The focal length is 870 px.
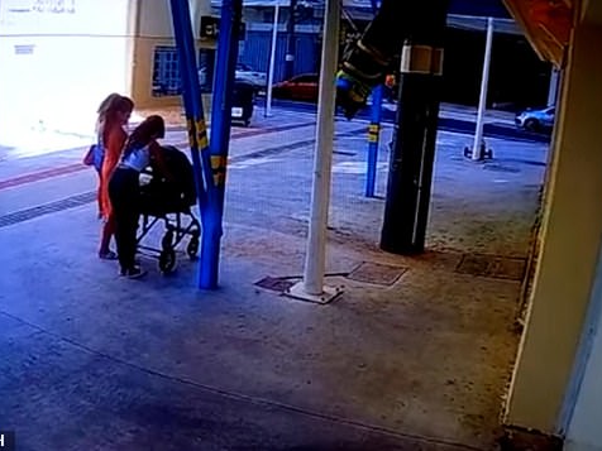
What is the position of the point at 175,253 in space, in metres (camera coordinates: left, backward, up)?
(1.02, -7.05, -0.23)

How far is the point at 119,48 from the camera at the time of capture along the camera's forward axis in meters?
16.1

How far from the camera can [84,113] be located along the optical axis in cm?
1554

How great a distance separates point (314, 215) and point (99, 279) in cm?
164

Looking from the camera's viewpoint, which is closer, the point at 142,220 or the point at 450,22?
the point at 142,220

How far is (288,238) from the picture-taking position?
8.05 m

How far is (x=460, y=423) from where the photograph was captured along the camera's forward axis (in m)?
4.36

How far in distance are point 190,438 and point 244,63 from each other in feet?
80.4

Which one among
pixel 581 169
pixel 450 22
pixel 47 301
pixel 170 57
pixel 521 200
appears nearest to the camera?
pixel 581 169

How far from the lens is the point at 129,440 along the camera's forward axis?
13.0 ft

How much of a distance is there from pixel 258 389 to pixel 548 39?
4.61 m

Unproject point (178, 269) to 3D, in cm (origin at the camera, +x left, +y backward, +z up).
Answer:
(95, -680, -35)

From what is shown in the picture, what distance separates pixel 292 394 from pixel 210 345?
2.67ft

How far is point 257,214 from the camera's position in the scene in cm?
898

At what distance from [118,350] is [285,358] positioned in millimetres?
970

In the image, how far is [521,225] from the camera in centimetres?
945

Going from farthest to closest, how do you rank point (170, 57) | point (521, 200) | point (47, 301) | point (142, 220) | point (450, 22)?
point (450, 22) → point (170, 57) → point (521, 200) → point (142, 220) → point (47, 301)

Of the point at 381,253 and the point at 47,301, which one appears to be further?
the point at 381,253

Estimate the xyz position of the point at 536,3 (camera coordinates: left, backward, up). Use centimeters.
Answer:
(-146, -543, 138)

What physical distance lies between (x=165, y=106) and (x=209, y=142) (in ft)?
38.0

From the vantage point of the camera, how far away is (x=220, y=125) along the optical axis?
20.0 feet

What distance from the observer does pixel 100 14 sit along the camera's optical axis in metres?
15.6

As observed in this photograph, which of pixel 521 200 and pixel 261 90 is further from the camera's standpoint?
pixel 261 90
